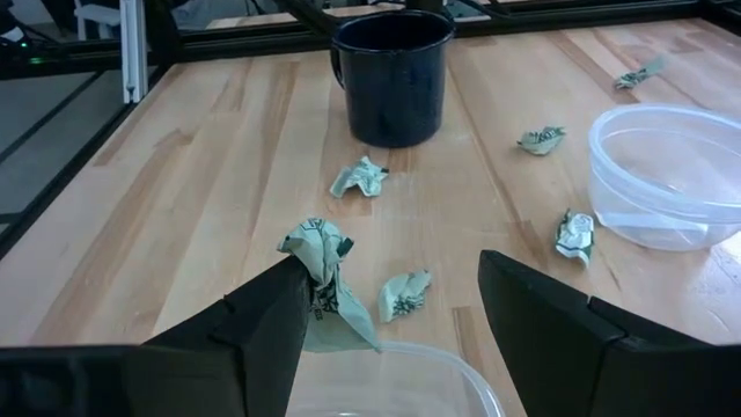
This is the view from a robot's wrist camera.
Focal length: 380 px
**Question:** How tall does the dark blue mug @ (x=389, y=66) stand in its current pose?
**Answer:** roughly 8.7 centimeters

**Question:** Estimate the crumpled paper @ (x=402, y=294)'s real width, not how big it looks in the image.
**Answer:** roughly 2.3 centimeters

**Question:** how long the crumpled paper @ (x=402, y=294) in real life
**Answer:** roughly 3.2 centimeters

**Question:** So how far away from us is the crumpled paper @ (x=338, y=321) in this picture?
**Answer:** roughly 11.3 centimeters

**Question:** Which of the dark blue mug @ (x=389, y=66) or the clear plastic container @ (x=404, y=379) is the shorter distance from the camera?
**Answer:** the clear plastic container

